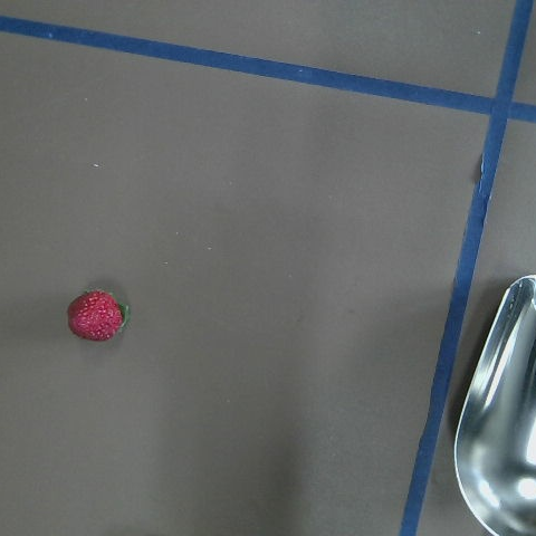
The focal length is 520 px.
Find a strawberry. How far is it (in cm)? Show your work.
Pixel: (96, 317)
Opposite edges: (68, 315), (127, 315)
Apparent size = 127 - 68 = 59 px
Real size: about 3.6 cm
Distance from the camera = focal length * real size / apparent size = 520 * 3.6 / 59 = 31.7 cm
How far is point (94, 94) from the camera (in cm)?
33.0
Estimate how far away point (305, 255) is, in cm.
32.2
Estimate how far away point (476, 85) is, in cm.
31.0
